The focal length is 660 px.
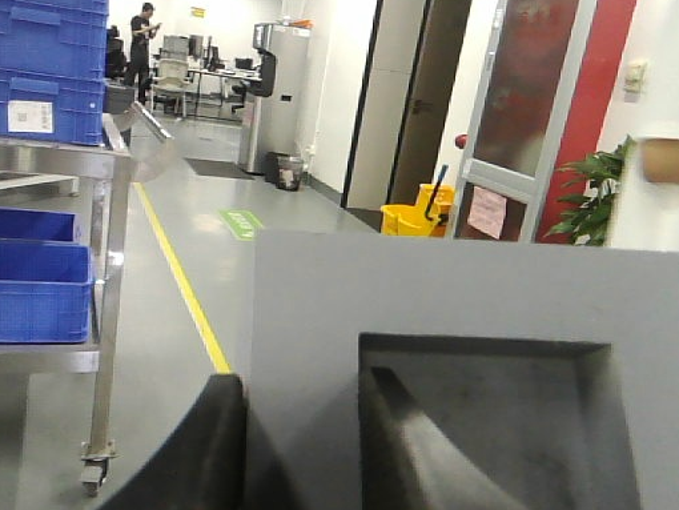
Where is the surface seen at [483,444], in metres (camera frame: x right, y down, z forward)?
(0.029, 0.039, 0.137)

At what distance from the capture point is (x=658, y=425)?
5.26 inches

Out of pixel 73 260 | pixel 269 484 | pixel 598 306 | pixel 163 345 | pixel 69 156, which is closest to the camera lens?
pixel 269 484

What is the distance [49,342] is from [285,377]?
5.500 ft

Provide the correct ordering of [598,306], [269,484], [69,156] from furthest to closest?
[69,156]
[598,306]
[269,484]

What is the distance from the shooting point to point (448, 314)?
5.22 inches

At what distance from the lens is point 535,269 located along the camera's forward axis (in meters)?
0.139

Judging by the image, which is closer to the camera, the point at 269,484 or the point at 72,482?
the point at 269,484

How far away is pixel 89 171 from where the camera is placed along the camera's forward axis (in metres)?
1.431

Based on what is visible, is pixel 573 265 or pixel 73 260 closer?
pixel 573 265

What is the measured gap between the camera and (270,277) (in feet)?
0.422

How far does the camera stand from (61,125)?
158.0cm

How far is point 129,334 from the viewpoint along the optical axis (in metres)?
2.614

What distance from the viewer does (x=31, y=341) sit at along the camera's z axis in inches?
63.45

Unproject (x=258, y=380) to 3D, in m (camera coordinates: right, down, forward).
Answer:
(-0.015, 0.023, 0.123)

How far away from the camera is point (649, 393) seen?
0.444ft

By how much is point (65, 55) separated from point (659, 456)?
1663 mm

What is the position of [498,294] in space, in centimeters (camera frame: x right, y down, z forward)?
(3.2, 0.8, 13.6)

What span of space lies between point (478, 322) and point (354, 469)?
1.50 inches

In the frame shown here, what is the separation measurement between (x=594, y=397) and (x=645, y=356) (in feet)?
0.042

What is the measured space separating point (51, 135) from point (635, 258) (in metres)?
1.650

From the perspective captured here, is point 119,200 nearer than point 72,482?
Yes

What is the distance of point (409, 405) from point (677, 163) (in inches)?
37.06
